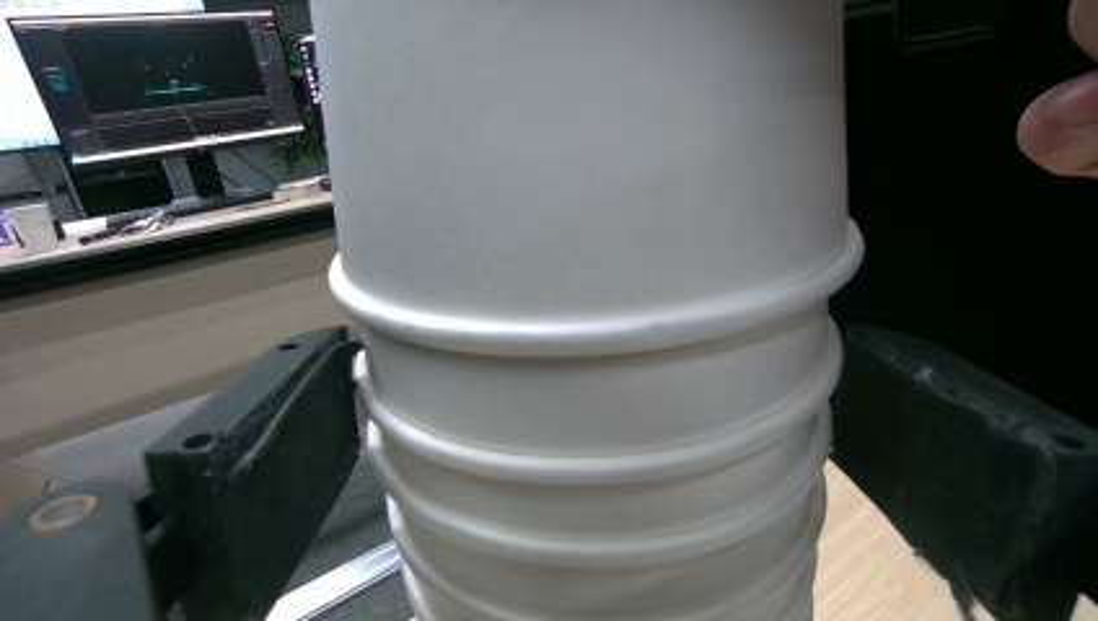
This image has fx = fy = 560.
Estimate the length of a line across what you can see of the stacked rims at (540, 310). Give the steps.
Real size ~ 5.9 cm
Edges: (348, 310), (827, 310)
Size in the image = 827 - 348 = 479 px
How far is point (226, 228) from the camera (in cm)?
121.2
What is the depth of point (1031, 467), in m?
0.06
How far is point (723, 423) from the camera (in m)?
0.06
